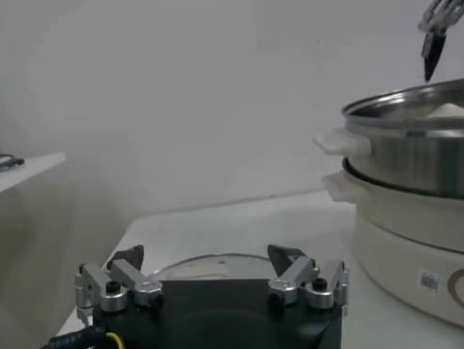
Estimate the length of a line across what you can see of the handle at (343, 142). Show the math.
Actual size ≈ 7.1 cm
Opposite edges: (313, 139), (370, 145)
Size in the image = √((370 - 313)² + (145 - 139)²) = 57 px
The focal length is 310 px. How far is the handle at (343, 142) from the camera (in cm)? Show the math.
Depth = focal length × actual size / size in the image = 310 × 7.1 / 57 = 38.6 cm
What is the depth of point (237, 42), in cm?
66.1
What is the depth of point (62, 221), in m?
0.82
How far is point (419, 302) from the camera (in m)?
0.33
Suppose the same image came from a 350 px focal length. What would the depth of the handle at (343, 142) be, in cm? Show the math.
Depth = focal length × actual size / size in the image = 350 × 7.1 / 57 = 43.6 cm
